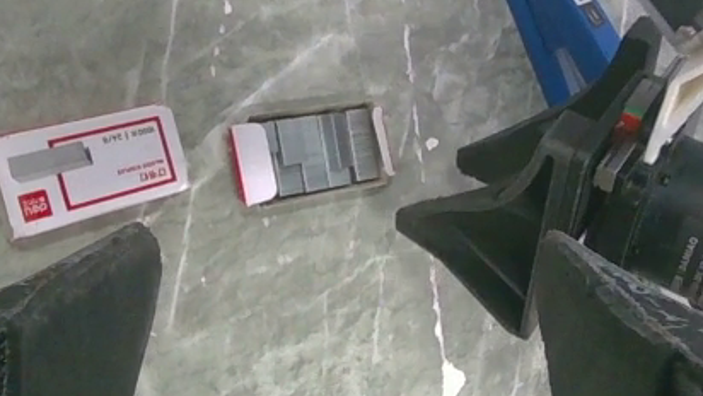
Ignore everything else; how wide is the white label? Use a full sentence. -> The true width of the white label is 3.6 centimeters.
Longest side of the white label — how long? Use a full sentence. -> The length of the white label is about 6.6 centimeters.
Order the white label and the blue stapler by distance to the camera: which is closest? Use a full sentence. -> Measured from the camera, the closer of the white label and the blue stapler is the white label.
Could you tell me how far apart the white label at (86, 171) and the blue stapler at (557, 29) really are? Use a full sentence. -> The distance of the white label from the blue stapler is about 27.2 centimeters.
